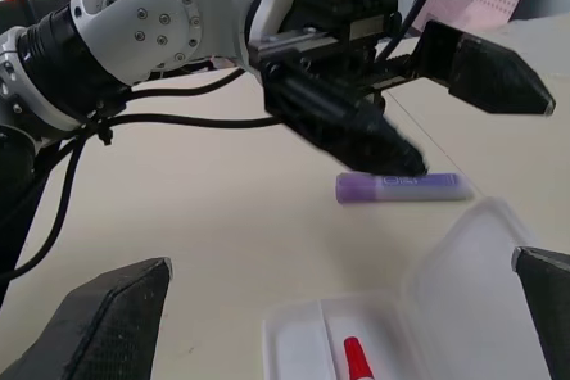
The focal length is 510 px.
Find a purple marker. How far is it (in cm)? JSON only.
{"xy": [354, 188], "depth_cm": 44.1}
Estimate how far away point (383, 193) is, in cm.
43.7
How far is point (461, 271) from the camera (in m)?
0.290
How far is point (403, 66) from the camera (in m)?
0.262
